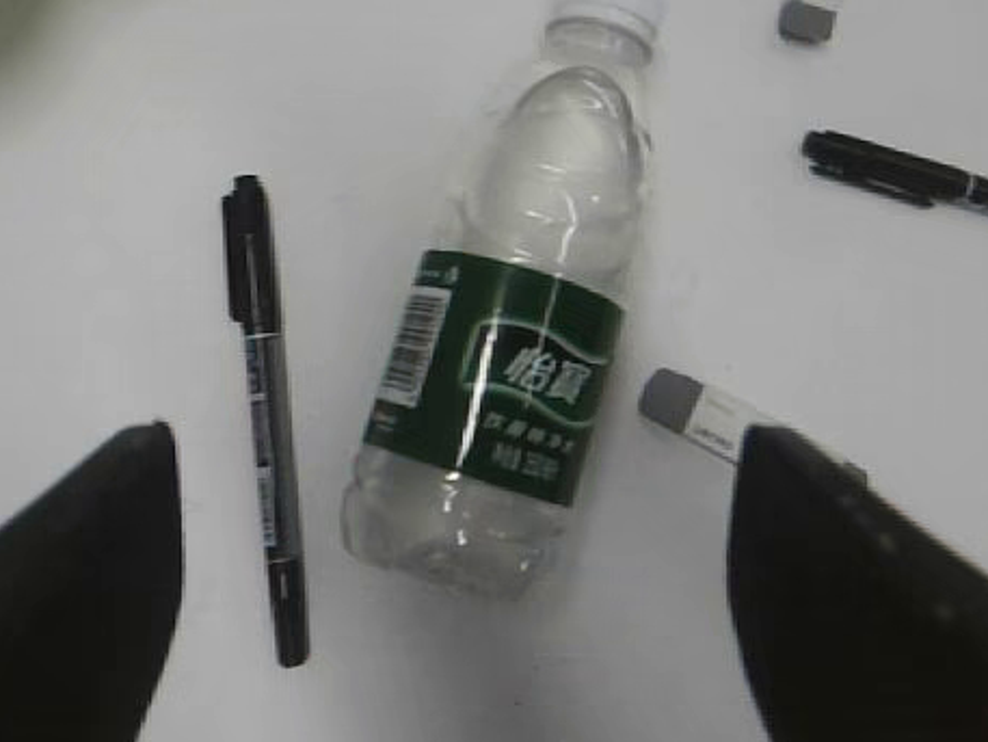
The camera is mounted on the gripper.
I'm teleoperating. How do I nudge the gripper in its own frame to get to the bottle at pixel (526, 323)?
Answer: 21 mm to the right; 43 mm down; 137 mm forward
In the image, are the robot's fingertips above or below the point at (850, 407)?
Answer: Below
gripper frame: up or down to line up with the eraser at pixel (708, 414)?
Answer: Down
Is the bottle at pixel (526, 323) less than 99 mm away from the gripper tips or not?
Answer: No
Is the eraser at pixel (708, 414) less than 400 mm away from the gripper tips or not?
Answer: Yes
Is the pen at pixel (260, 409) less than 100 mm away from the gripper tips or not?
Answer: No
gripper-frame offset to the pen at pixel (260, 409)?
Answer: 52 mm to the left; 85 mm down; 165 mm forward
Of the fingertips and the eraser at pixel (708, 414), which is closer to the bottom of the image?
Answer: The fingertips
